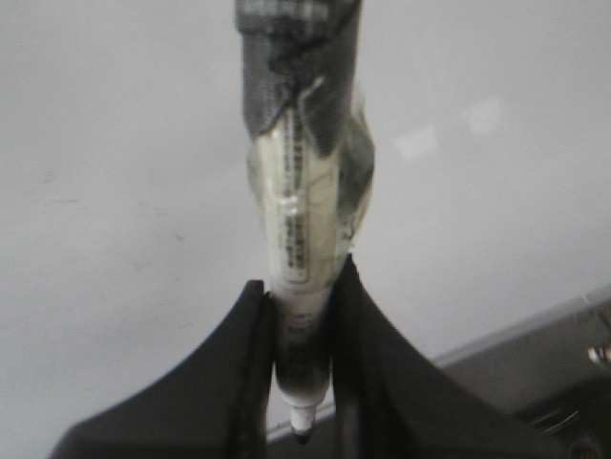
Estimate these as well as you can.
1. Ranking pixel 301,68 and pixel 609,411 by distance from the camera, which comes out farther?
pixel 609,411
2. What's the range from the camera to pixel 265,297, in millimetres? No need to be exact. Leave out the unit.
102
3. Pixel 164,28 and pixel 230,246: which one is nearer to the camera?
pixel 164,28
4. Camera distance of pixel 355,164, in millimetres? No need to be exact. Leave out the unit.
98
5. Any idea how far pixel 230,246 is from pixel 355,164, in millimetres? No need to be exact. Leave out the unit.
161
6. how far away is pixel 79,347 from the camera in this shot
Report lengths in millimetres. No need to be exact. Leave out the unit.
268
